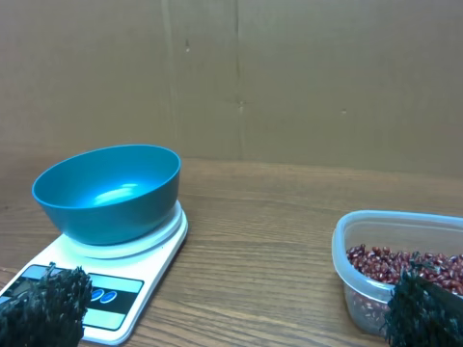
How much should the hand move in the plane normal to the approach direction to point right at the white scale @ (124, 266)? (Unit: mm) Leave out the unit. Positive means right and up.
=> [-130, -163]
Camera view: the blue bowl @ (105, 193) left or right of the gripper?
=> left
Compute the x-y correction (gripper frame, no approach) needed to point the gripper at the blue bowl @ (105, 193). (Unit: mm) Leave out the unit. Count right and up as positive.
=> [-197, -140]
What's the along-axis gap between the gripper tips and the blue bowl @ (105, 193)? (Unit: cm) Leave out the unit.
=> 31.5
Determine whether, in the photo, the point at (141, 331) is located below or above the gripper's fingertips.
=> below
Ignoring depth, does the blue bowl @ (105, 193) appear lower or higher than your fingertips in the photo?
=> higher
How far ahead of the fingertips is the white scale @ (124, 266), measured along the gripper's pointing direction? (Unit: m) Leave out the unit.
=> 0.193
